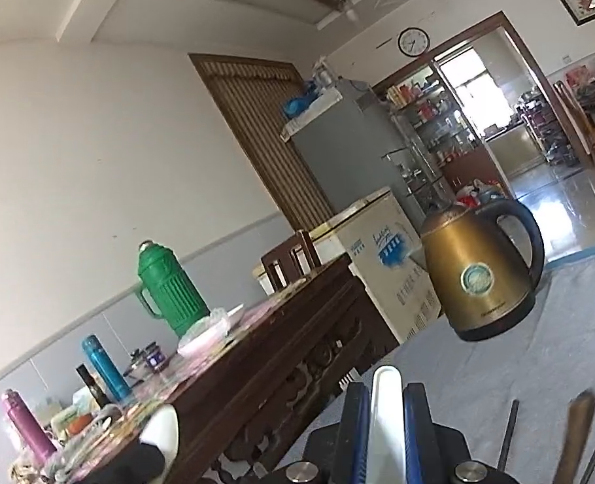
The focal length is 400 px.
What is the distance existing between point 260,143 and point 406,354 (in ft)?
8.071

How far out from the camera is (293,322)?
0.819m

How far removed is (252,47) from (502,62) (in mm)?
2684

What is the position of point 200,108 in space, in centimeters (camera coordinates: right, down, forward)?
(-69.4, -91.5, 262.7)

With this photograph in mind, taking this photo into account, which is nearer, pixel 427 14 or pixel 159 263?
pixel 159 263

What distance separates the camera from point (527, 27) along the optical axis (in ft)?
11.120

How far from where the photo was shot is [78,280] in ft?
4.958

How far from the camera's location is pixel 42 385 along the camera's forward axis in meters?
1.195

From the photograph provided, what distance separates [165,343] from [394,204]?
1702 mm

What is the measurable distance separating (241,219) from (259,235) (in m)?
0.149

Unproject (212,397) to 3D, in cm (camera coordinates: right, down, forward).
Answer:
(-14.3, 24.2, 60.4)

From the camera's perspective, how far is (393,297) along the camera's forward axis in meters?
1.994

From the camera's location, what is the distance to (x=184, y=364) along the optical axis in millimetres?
864

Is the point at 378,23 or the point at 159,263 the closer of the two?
the point at 159,263

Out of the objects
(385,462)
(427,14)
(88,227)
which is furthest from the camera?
(427,14)

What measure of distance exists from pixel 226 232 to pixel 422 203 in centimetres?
153.3

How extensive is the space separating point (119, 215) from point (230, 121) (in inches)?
50.36

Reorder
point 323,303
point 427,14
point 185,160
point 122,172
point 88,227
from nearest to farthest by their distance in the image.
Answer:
point 323,303 → point 88,227 → point 122,172 → point 185,160 → point 427,14

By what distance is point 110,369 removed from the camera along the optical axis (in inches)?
45.55

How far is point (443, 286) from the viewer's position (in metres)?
0.608

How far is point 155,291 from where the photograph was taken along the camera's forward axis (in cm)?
109.3

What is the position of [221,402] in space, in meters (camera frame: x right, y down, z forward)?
(-0.132, 0.254, 0.611)

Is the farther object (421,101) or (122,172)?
(421,101)
